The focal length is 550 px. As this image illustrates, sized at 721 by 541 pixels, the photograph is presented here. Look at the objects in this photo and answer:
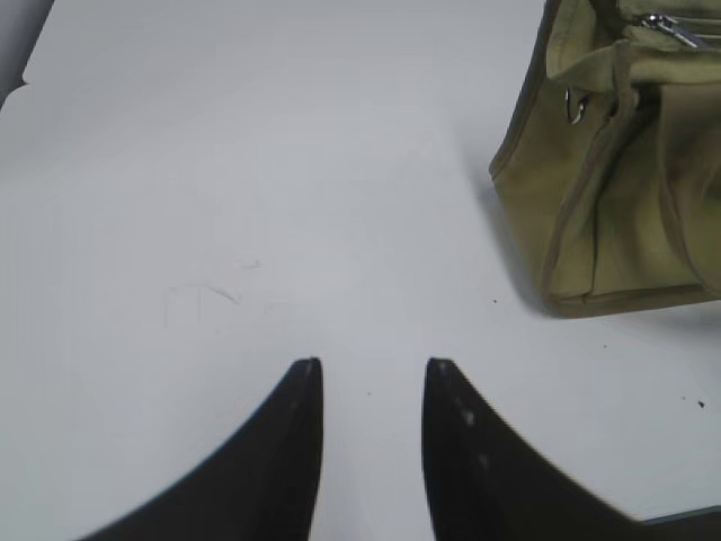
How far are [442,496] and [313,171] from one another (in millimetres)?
469

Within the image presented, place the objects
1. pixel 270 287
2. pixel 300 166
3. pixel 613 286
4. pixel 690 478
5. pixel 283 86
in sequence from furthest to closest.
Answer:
pixel 283 86 > pixel 300 166 > pixel 270 287 > pixel 613 286 > pixel 690 478

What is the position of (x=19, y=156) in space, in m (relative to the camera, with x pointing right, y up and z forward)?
(-0.354, 0.100, 0.581)

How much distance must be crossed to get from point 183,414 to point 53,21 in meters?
0.664

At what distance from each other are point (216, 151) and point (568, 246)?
1.193 ft

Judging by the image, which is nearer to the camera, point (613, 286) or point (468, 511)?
point (468, 511)

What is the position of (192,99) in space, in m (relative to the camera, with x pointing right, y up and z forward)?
(-0.193, 0.175, 0.640)

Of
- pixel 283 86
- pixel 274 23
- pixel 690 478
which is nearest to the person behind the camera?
pixel 690 478

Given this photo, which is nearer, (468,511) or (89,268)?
(468,511)

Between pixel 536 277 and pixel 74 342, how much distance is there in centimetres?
35.7

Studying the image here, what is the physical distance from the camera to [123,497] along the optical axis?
348mm

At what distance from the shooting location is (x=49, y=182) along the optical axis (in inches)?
21.73

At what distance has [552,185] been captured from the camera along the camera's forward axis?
0.428 m

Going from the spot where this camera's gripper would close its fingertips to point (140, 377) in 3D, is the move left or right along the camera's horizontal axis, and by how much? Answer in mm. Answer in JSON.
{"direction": "left", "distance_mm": 162}

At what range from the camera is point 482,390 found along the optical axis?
0.384m

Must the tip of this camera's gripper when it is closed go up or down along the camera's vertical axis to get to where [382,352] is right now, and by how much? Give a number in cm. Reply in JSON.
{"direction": "down", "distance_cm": 3.8}

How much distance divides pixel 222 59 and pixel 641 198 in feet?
1.730

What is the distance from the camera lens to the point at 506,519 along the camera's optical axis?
2.55 inches

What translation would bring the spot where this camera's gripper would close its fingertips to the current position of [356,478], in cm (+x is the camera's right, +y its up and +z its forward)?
(-0.5, -10.6, 22.9)

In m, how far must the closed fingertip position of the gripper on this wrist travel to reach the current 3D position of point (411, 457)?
0.256

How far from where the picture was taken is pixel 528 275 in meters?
0.449

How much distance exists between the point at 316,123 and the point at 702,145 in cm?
38.2

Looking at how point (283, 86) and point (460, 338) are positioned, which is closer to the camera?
point (460, 338)

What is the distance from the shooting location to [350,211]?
20.00 inches

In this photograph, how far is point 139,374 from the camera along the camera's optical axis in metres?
0.405

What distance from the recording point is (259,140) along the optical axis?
583 millimetres

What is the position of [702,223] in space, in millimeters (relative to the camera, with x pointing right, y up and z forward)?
(210, 17, 343)
